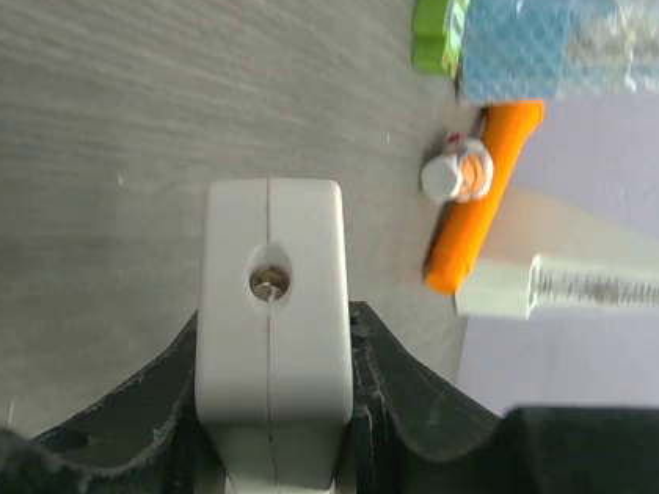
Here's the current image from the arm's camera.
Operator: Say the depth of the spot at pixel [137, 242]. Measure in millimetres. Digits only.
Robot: 187
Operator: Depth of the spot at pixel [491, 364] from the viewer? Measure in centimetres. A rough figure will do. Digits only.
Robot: 77
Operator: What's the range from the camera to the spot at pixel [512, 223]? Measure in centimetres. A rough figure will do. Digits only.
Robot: 61
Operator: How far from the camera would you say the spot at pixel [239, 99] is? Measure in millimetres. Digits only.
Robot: 223
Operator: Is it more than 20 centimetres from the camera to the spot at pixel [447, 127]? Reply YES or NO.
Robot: YES
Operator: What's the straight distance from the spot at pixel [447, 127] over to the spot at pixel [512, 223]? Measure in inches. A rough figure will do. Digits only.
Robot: 6
